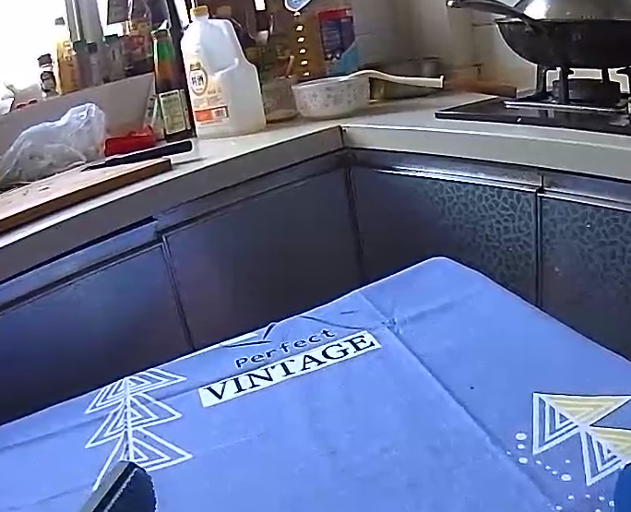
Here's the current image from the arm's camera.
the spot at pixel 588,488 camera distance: 30.3 cm
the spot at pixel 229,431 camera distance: 43.2 cm
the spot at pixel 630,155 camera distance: 58.7 cm
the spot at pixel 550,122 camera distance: 73.9 cm
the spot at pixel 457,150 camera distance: 79.4 cm
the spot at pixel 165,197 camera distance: 78.4 cm
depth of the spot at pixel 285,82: 107.0 cm
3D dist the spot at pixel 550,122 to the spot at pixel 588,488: 57.5 cm
